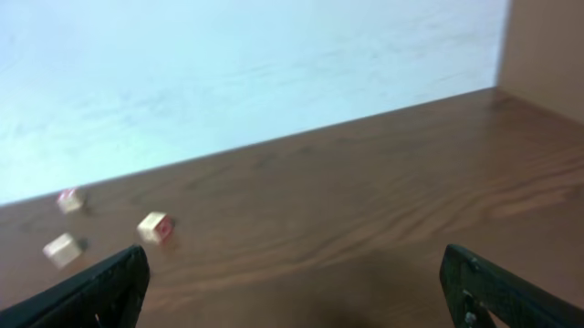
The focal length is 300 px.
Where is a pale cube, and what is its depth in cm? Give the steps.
Location: (61, 251)
Endpoints: (55, 239), (69, 261)
Span in the image = √((69 − 55)² + (261 − 239)²) = 26 px
Physical span ≈ 3.9 cm
Depth = focal length × physical span / span in the image = 300 × 3.9 / 26 = 45.0 cm
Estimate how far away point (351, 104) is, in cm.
63.6
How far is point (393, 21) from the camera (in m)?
0.566
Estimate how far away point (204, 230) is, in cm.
44.0
